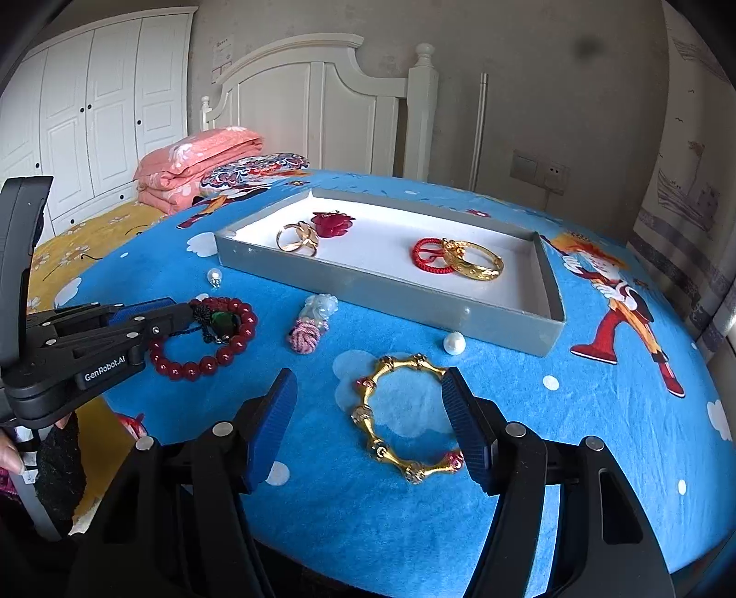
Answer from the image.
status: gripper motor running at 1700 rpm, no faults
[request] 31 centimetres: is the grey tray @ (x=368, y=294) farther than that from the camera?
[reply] no
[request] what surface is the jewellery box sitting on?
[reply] It's on a blue cloth with cartoon figures and white spots.
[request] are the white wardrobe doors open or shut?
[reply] The wardrobe doors are shut.
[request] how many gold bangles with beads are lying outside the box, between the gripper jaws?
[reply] Just one
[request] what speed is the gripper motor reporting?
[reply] 1700 rpm
